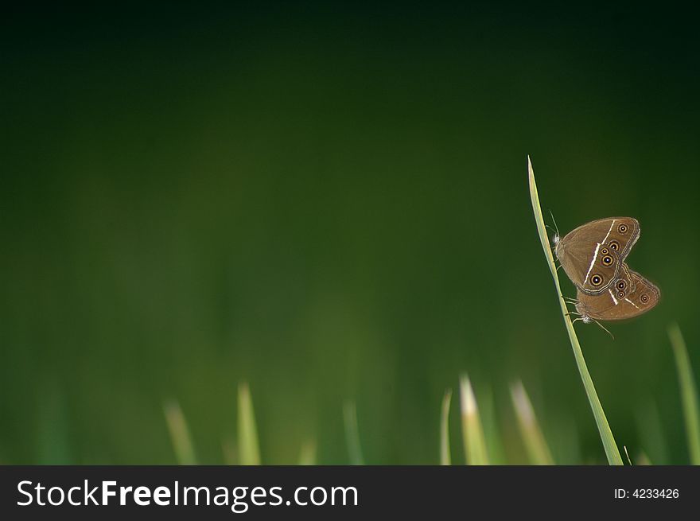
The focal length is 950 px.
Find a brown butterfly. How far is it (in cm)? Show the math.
Position in the image: (619, 298)
Edges: (577, 310), (657, 287)
Size in the image = sqrt((657 - 577)^2 + (310 - 287)^2) = 83 px
Physical size ≈ 2.4 cm
Distance from the camera = focal length * physical size / size in the image = 950 * 2.4 / 83 = 27.5 cm
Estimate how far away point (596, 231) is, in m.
0.279
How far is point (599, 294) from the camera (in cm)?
27.3
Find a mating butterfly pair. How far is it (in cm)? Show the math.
Position in the image: (605, 270)
Edges: (585, 224), (627, 317)
Size in the image = sqrt((627 - 585)^2 + (317 - 224)^2) = 102 px
Physical size ≈ 2.9 cm
Distance from the camera = focal length * physical size / size in the image = 950 * 2.9 / 102 = 27.0 cm
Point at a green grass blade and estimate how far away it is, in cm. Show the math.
Position in the image: (573, 337)
Edges: (527, 158), (613, 464)
Size in the image = sqrt((613 - 527)^2 + (464 - 158)^2) = 318 px
Physical size ≈ 7.4 cm
Distance from the camera = focal length * physical size / size in the image = 950 * 7.4 / 318 = 22.1 cm
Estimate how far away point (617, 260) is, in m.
0.271
